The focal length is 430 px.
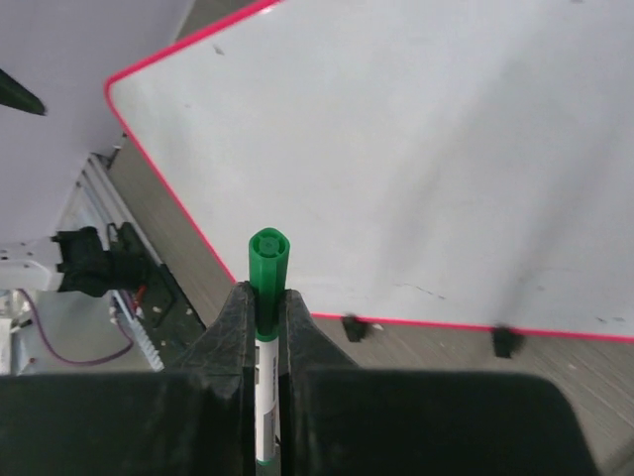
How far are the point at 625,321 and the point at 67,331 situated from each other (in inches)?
34.85

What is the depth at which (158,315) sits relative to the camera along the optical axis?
2.119 feet

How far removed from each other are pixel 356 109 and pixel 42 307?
91.2 centimetres

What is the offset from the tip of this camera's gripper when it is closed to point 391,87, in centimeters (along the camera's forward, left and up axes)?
(10.9, -5.9, 10.8)

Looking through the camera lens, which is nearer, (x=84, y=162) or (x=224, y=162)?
(x=224, y=162)

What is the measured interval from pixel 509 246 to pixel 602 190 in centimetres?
6.7

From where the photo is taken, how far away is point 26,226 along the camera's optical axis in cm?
83.7

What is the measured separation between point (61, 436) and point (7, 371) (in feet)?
3.831

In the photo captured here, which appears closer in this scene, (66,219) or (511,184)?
(511,184)

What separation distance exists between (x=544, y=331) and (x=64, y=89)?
80.5 cm

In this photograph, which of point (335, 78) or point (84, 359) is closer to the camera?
point (335, 78)

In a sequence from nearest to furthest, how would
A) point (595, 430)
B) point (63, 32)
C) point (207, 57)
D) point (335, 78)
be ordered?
point (335, 78) → point (207, 57) → point (595, 430) → point (63, 32)

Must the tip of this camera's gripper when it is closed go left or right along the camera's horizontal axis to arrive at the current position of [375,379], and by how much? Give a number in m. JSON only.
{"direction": "right", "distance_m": 0.021}

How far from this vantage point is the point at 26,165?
764 millimetres

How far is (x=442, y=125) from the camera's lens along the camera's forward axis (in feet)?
0.859

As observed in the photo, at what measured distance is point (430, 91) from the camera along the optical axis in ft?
0.822

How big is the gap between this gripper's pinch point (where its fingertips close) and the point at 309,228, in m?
0.227

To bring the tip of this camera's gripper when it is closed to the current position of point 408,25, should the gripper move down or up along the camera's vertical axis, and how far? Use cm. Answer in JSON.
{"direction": "up", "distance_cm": 13.2}

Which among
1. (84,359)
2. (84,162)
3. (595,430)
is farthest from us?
(84,162)

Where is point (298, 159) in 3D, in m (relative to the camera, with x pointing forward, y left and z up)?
(0.324, 0.014, 0.059)

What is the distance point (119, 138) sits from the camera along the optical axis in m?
0.823

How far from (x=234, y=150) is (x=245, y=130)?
2.5cm

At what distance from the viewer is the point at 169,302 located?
0.637 metres

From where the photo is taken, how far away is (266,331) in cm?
10.0

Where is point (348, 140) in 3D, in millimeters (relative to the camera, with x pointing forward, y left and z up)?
(294, -20, 66)

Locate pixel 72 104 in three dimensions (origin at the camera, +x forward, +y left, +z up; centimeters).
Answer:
(74.9, 44.8, 24.5)

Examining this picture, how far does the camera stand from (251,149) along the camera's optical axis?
33.5 centimetres
